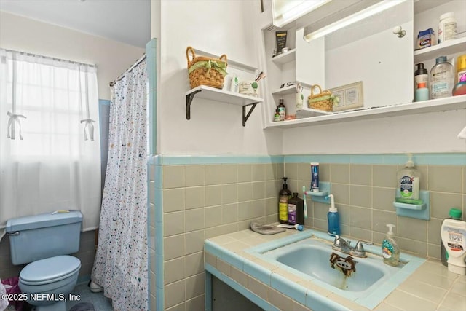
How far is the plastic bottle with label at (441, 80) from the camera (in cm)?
97.3
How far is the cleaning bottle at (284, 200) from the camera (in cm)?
158.5
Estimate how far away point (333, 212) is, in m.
1.354
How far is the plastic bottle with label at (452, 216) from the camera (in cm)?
97.0
